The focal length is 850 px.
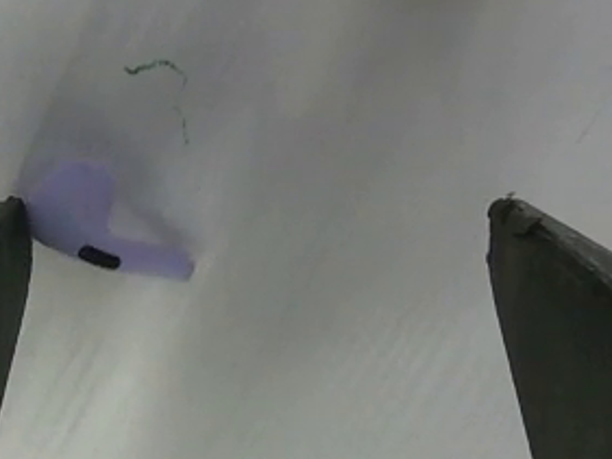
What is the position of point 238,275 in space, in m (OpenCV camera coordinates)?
(-0.013, 0.008, 0.165)

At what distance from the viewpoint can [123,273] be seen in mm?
159

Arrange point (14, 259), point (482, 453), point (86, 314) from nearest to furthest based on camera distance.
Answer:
point (14, 259) → point (86, 314) → point (482, 453)

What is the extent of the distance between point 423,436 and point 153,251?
7.3cm

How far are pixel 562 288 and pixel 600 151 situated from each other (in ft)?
0.216

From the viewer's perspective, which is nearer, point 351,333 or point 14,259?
point 14,259

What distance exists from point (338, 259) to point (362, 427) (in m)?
0.039

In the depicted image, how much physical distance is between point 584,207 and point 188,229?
8.1 cm

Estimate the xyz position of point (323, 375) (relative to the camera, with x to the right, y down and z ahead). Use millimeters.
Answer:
(3, 29, 178)

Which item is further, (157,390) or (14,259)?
(157,390)

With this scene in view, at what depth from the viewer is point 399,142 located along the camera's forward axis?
6.38 inches

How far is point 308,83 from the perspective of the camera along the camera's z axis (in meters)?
0.154

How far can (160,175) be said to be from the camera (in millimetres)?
154

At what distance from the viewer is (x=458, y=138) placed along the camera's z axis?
0.540ft

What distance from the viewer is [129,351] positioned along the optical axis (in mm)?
165

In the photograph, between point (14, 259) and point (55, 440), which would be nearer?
point (14, 259)

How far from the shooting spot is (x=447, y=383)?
0.185 m

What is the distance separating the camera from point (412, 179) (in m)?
0.166

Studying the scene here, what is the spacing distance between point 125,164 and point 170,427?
0.183 ft

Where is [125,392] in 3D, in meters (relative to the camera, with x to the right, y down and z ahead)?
(-0.035, 0.031, 0.169)

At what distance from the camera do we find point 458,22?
15.6cm

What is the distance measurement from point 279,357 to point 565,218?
0.212 feet

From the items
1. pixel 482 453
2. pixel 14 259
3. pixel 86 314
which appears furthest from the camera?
pixel 482 453
